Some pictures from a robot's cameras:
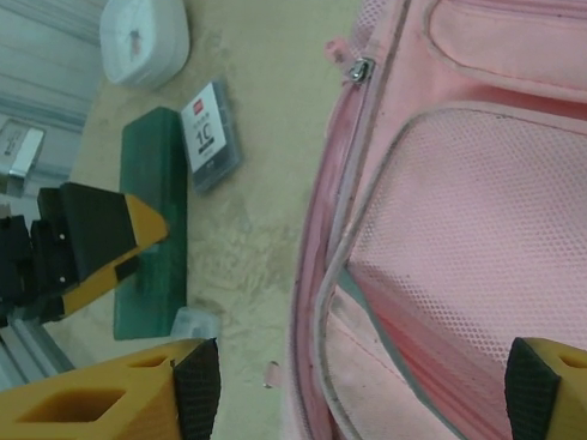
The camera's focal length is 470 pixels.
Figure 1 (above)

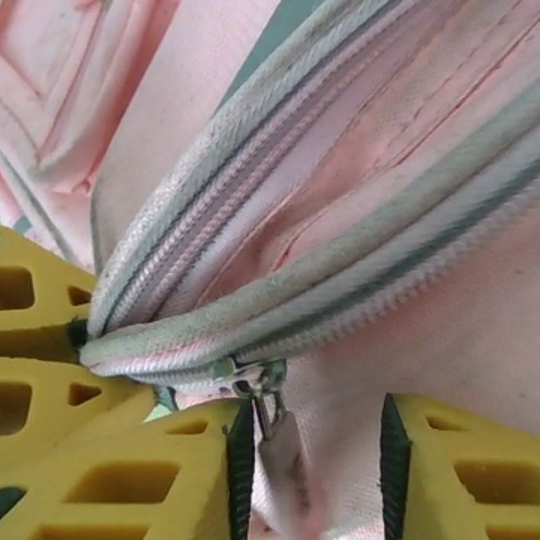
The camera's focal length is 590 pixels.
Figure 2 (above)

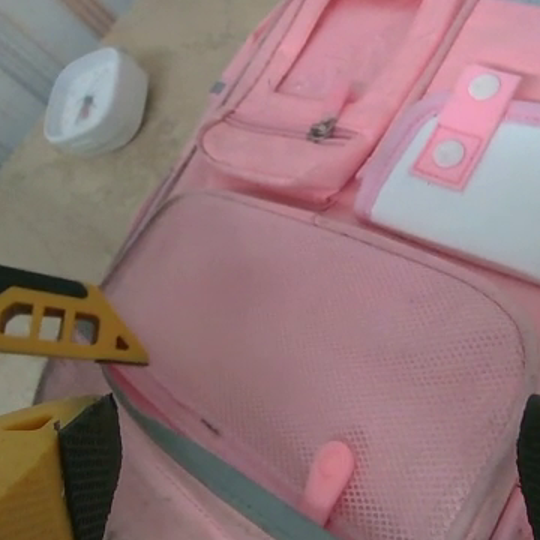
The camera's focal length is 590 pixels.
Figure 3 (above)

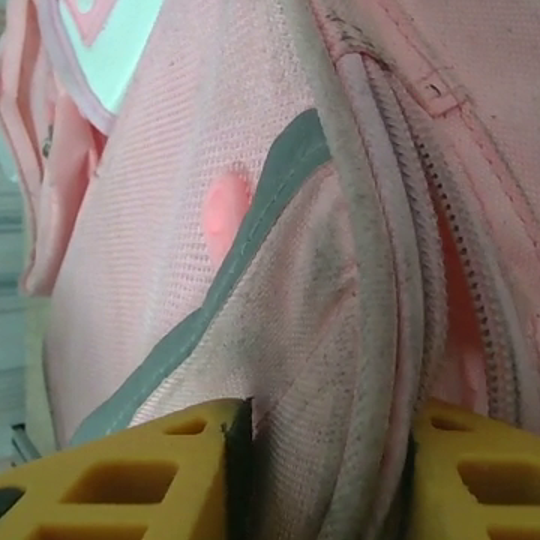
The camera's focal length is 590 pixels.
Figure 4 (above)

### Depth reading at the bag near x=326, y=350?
Estimated at 7.6 centimeters.

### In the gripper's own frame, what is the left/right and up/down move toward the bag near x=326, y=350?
About 0.1 centimeters right and 2.2 centimeters up.

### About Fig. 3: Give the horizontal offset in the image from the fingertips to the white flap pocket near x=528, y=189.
About 7.6 centimeters right, I think.

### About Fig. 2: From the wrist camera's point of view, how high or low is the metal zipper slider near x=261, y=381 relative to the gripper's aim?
You need 0.5 centimeters up.

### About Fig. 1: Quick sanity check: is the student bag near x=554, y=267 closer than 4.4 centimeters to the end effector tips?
Nope.

